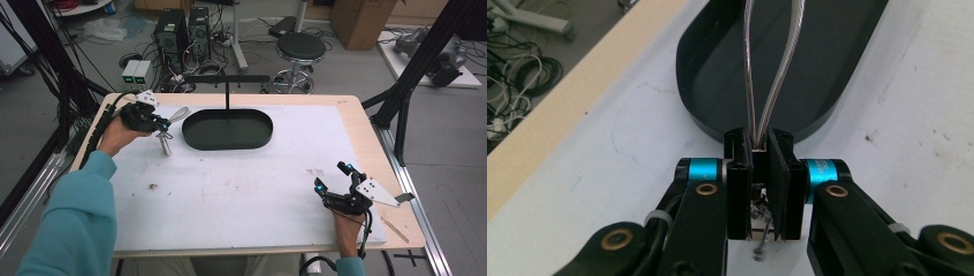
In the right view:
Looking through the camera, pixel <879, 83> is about 22.7 cm away.
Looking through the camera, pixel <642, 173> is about 22.3 cm away.
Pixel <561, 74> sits 119.2 cm from the camera.
